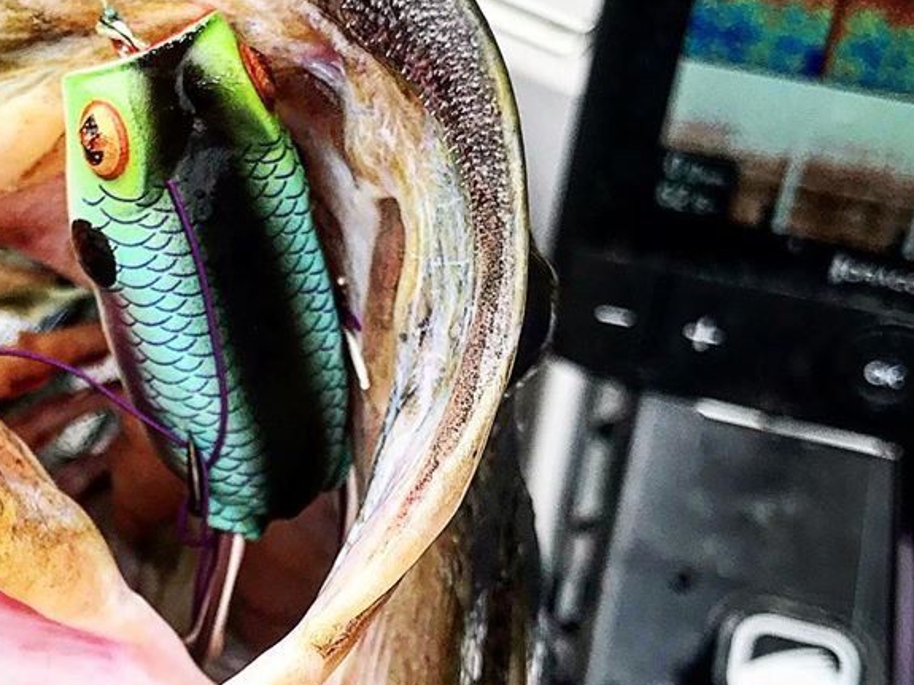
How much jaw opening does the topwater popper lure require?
0.024 m.
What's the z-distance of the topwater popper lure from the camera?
0.256 m.
